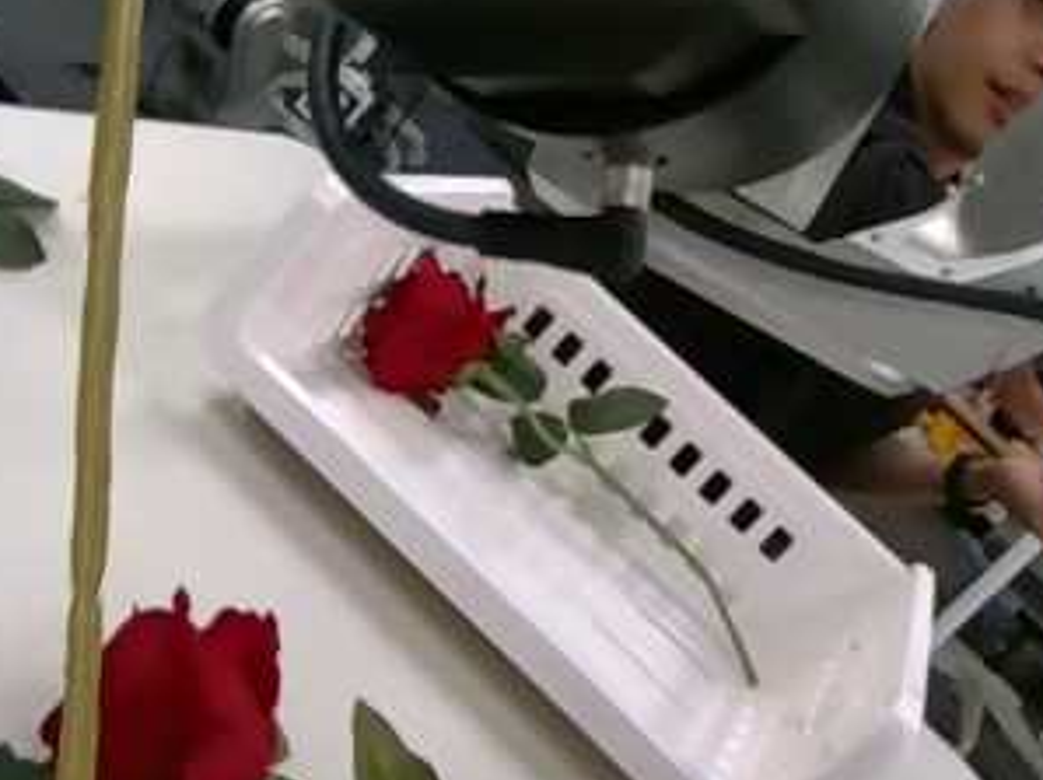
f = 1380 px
Question: What's the depth of the red bloom near (428, 327) in this frame?
(A) 1.342 meters (B) 0.761 meters
Answer: B

Question: Judging by the image, how wide do you think the red bloom near (428, 327) is?
(A) 0.175 meters (B) 0.081 meters
Answer: B

